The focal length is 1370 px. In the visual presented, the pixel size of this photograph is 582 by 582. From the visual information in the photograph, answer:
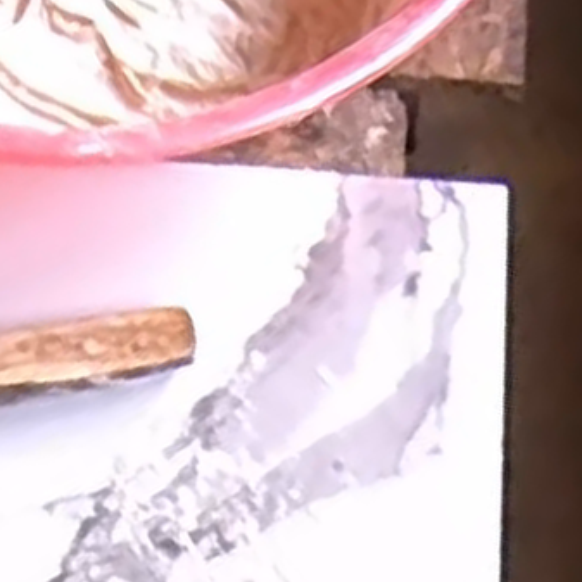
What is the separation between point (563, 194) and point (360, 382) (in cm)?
101.1

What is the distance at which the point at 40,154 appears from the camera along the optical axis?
596 millimetres

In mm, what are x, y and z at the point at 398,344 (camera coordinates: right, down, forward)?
(51, 25, 674)

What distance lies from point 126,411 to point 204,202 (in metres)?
0.12

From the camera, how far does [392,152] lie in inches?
29.55

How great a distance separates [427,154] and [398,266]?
989 mm

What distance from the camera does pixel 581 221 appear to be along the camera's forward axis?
1615 millimetres

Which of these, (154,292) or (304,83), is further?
(154,292)

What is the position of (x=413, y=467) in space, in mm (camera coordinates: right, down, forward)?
(56, 81, 649)

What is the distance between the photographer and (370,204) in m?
0.71

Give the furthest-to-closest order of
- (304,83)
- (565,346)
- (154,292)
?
(565,346), (154,292), (304,83)

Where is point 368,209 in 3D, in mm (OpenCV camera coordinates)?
(40, -42, 704)

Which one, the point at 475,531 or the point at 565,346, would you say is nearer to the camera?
the point at 475,531

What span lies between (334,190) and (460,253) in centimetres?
7.2

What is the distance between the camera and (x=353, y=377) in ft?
2.19

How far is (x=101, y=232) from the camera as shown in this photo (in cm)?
70.0

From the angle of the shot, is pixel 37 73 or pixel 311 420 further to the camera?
pixel 37 73

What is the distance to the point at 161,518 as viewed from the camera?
63.6 centimetres

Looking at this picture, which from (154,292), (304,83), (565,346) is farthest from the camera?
(565,346)

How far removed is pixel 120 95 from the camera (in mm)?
741

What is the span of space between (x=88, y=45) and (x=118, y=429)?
0.23 metres

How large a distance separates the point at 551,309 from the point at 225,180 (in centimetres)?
93.7

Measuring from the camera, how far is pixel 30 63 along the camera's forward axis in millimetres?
750
